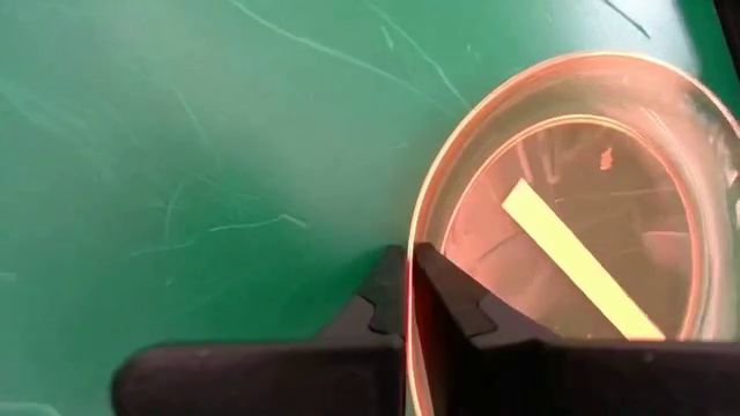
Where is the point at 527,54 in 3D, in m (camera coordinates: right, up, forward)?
(0.049, 0.048, 0.115)

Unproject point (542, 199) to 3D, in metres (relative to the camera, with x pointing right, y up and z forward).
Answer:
(0.055, 0.003, 0.119)

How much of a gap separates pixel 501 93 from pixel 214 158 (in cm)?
8.3

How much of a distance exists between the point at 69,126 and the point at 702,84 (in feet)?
0.680

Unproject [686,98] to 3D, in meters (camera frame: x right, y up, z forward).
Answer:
(0.122, 0.043, 0.144)

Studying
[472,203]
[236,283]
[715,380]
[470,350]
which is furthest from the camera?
[472,203]

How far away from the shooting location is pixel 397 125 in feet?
0.323

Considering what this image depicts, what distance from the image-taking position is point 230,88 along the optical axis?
0.084 m

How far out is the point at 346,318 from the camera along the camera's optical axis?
0.066m

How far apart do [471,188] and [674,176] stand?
0.089 m

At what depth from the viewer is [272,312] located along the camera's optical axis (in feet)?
0.285

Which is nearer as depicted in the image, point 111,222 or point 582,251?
point 111,222

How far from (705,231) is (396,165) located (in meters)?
0.132

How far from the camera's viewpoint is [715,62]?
0.150m

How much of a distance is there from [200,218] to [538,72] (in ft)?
0.351

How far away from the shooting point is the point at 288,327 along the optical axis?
8.8cm

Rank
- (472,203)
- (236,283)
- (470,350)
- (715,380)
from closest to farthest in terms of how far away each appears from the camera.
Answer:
(715,380), (470,350), (236,283), (472,203)

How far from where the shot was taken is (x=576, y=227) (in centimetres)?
12.4

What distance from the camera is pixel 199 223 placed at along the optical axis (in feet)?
0.265

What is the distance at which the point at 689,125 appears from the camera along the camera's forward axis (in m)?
0.143

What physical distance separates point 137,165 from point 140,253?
0.059 feet

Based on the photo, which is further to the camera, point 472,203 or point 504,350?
point 472,203

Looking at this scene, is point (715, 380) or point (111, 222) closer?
point (715, 380)
